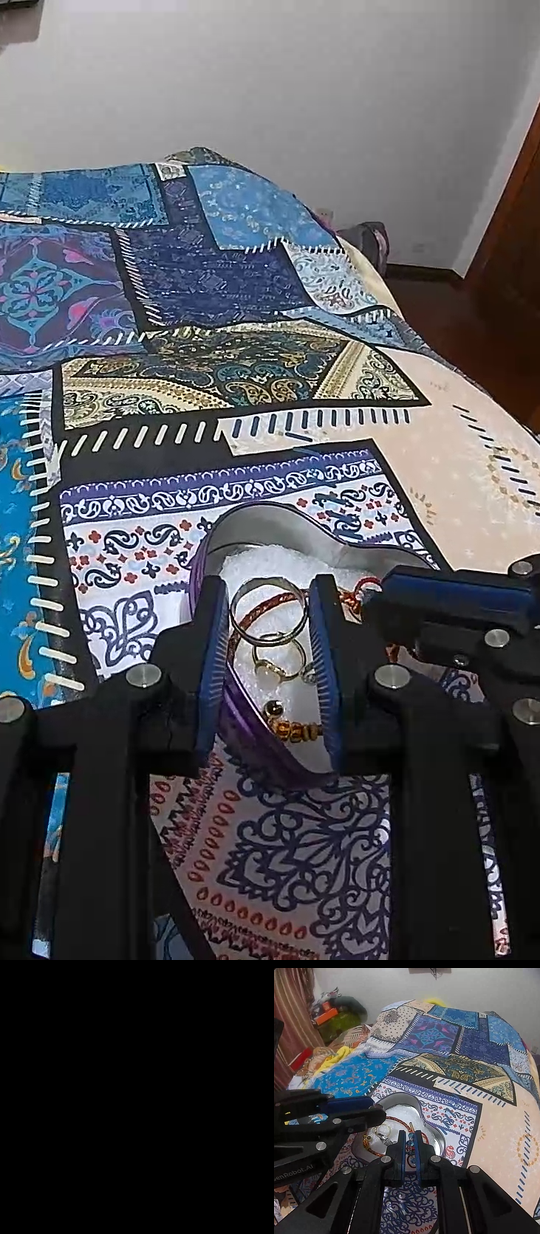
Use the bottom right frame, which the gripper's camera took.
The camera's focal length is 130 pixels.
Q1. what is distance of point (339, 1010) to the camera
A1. Roughly 105.2 cm from the viewpoint.

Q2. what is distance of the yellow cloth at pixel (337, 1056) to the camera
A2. Roughly 52.0 cm from the viewpoint.

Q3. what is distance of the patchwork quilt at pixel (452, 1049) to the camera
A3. Roughly 35.4 cm from the viewpoint.

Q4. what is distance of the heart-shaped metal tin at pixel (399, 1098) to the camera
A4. Roughly 16.6 cm from the viewpoint.

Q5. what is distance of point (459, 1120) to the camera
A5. Roughly 16.5 cm from the viewpoint.

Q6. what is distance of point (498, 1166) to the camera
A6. Roughly 11.8 cm from the viewpoint.

